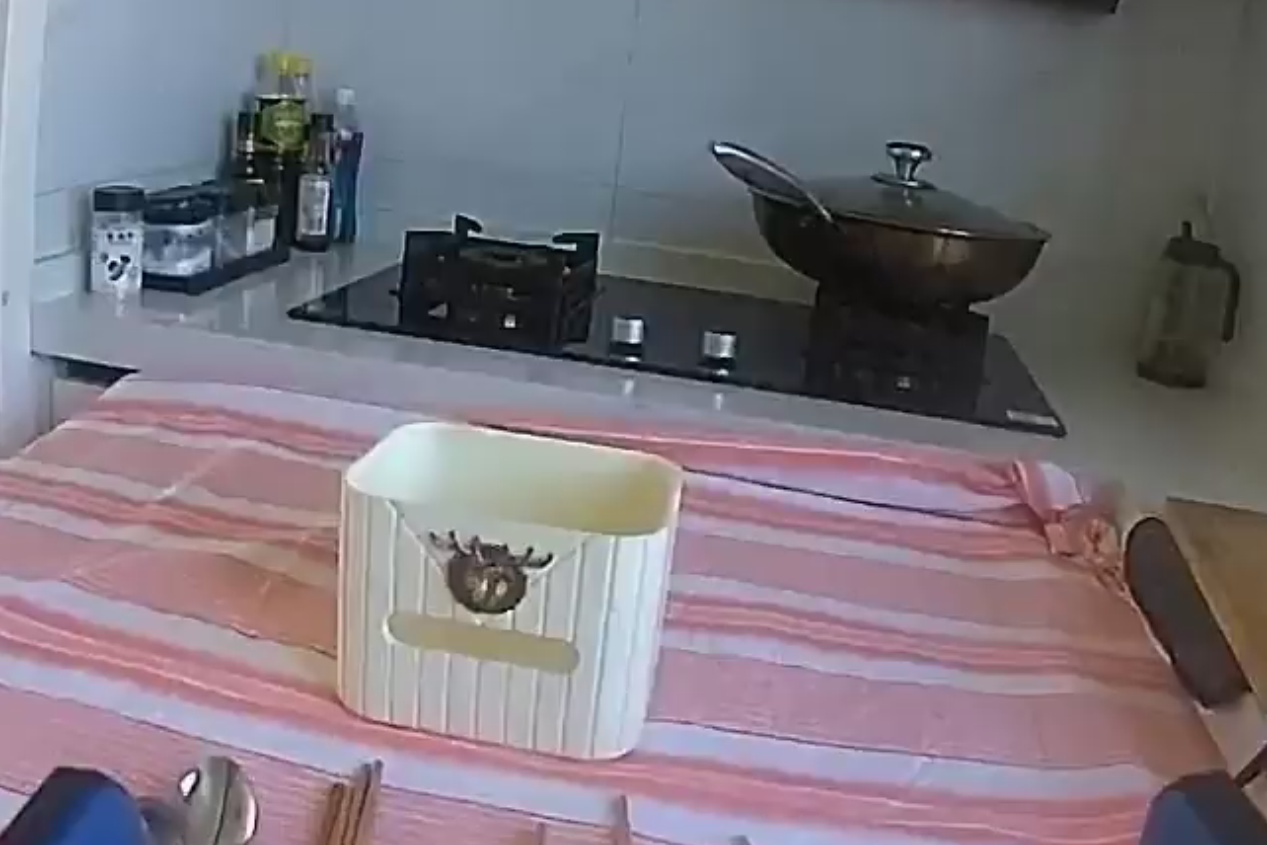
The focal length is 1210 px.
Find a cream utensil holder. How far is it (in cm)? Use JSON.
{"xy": [498, 561], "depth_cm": 56.8}
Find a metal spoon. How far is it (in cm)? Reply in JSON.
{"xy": [223, 810], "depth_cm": 48.5}
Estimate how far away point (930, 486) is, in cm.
97.2
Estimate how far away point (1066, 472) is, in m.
0.97
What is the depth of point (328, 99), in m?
1.56
